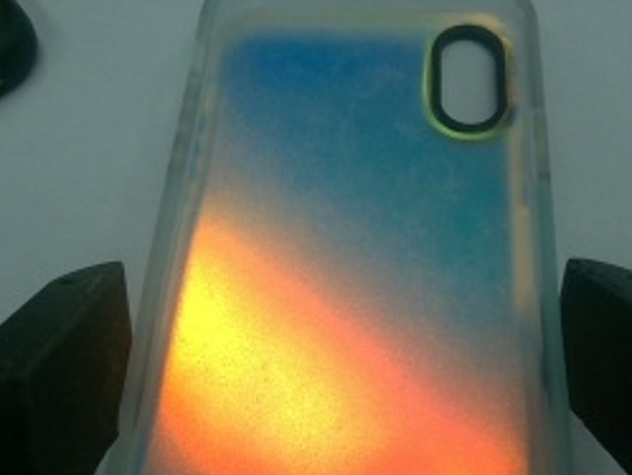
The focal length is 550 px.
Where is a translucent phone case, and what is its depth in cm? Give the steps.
Pixel: (338, 255)
Edge pixels: (145, 304), (554, 304)
Span in the image = 554 - 145 = 409 px
True span ≈ 6.7 cm
Depth = focal length · true span / span in the image = 550 · 6.7 / 409 = 9.0 cm
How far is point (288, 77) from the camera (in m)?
0.11
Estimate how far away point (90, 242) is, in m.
0.12
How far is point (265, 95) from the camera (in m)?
0.11
